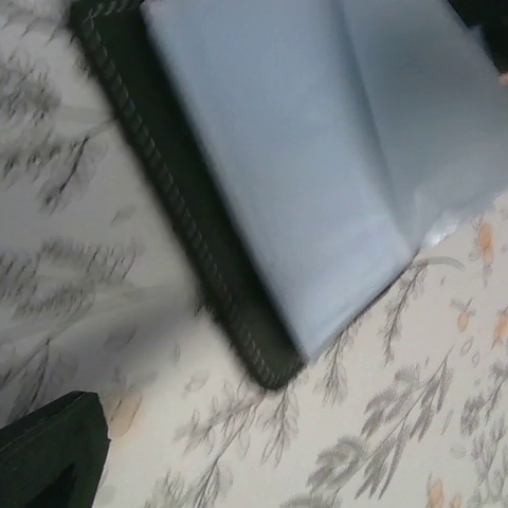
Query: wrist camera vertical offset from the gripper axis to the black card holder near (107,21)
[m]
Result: up: 0.075
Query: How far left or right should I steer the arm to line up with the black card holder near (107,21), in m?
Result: left: 0.045
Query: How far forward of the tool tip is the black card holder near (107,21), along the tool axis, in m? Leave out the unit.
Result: 0.036
